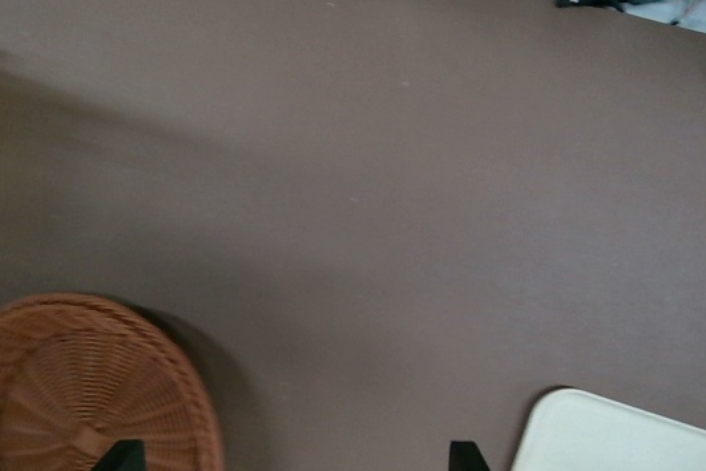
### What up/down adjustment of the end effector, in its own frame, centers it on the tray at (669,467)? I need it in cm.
Down by 15.1 cm

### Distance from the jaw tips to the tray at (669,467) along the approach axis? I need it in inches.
9.9 in

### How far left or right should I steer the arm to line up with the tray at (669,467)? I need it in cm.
Right by 29.6 cm

